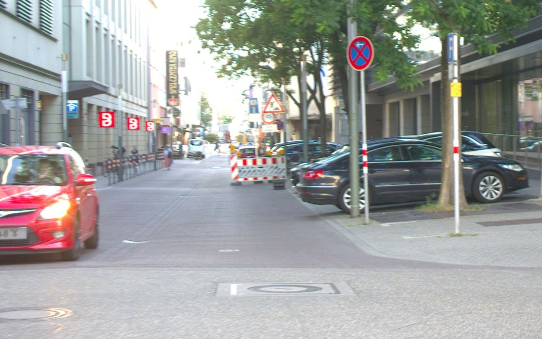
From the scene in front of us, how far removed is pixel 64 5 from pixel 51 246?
3614cm

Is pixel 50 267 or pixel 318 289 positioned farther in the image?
pixel 50 267

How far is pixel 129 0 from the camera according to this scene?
252 ft

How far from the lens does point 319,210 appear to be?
2811cm

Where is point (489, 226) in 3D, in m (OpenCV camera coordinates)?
(3.44, 0.88, 19.62)

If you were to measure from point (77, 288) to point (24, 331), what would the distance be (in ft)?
9.22

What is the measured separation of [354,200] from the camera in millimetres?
25001

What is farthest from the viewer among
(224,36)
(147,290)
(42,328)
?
(224,36)

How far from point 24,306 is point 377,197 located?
1481 centimetres

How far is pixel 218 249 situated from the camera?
17.8 meters

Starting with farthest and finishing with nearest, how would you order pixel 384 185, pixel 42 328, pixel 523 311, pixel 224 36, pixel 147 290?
pixel 224 36 → pixel 384 185 → pixel 147 290 → pixel 523 311 → pixel 42 328

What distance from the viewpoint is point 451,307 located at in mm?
10541

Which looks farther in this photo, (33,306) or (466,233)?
(466,233)

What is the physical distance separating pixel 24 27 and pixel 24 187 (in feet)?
84.0

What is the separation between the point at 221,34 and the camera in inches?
2867

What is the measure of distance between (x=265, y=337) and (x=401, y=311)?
1.70 meters

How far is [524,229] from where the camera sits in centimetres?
1852

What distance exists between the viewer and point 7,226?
49.3 feet

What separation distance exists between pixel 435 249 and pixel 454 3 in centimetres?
587

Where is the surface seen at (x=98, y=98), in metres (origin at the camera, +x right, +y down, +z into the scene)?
(-8.32, -3.39, 60.35)

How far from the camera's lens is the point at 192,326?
9388 millimetres

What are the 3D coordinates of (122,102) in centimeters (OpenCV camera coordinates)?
(-858, -383, 7234)

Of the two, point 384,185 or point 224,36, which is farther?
point 224,36
